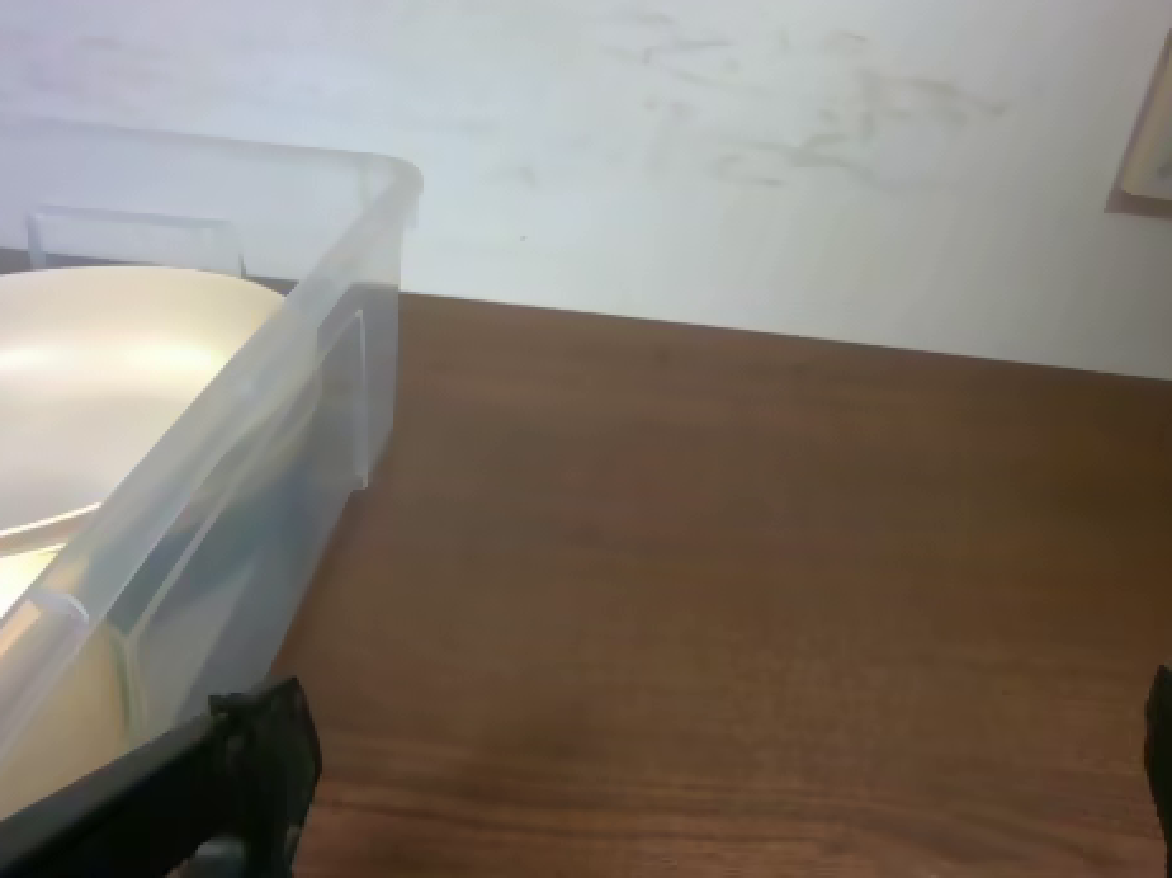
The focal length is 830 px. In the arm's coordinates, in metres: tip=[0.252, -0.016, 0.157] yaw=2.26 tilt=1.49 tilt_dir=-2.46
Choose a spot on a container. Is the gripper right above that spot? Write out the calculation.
Container: pixel (145, 625)
Where the gripper would land: below the image
Offset right in the image ≈ -0.125 m
Offset up in the image ≈ 0.077 m
Image right, in the arm's axes = (cos(yaw), sin(yaw)) = (cos(2.26), sin(2.26)) = (-0.636, 0.772)
Image up, in the arm's axes = (-sin(yaw), cos(yaw)) = (-0.772, -0.636)
Move = offset right × image right + offset up × image up = -0.125 × (-0.636, 0.772) + 0.077 × (-0.772, -0.636) = (0.020, -0.145) m
New position = tip + move = (0.252, -0.016) + (0.020, -0.145) = (0.272, -0.161) m
Length of the move = √(0.020² + (-0.145)²) = 0.146 m
Lined up (within 0.02 m)? 0.146 ≥ 0.02, so no
